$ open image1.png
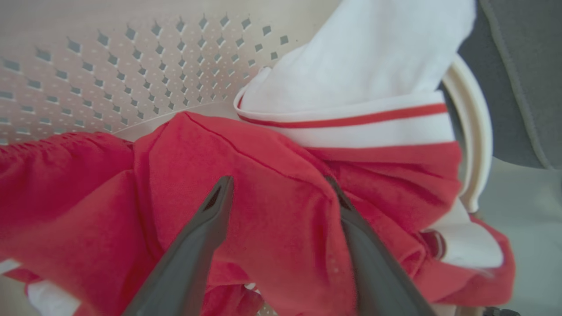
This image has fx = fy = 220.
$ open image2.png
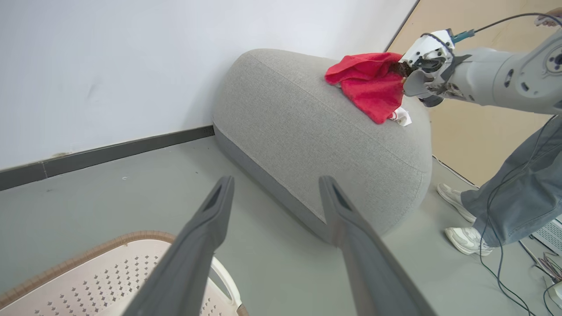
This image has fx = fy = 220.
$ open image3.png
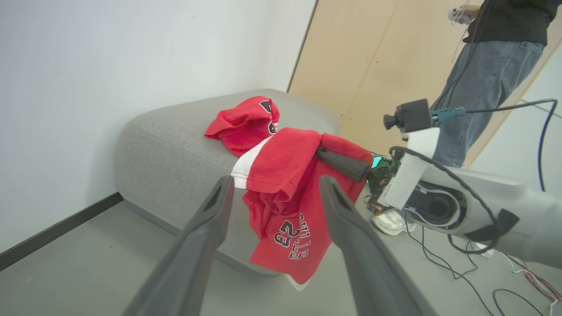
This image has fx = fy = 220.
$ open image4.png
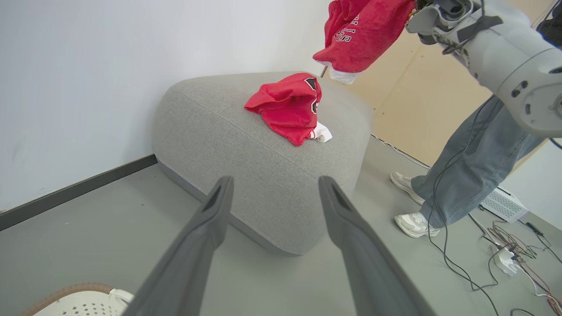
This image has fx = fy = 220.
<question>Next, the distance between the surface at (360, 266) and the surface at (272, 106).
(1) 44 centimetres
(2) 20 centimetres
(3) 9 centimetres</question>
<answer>1</answer>
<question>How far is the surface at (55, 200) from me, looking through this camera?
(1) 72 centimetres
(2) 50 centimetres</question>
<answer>2</answer>
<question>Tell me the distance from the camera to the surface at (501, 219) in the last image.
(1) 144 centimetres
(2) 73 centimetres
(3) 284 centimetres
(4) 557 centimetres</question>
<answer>1</answer>
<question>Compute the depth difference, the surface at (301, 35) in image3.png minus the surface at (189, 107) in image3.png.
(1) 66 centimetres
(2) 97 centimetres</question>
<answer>2</answer>
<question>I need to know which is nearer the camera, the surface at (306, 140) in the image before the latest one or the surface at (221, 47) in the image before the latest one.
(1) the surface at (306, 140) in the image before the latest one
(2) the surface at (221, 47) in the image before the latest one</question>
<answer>1</answer>
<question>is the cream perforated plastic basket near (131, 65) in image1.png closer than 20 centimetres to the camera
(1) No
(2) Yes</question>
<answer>2</answer>
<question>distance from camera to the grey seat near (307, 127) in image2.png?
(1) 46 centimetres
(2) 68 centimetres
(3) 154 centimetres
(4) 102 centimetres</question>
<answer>1</answer>
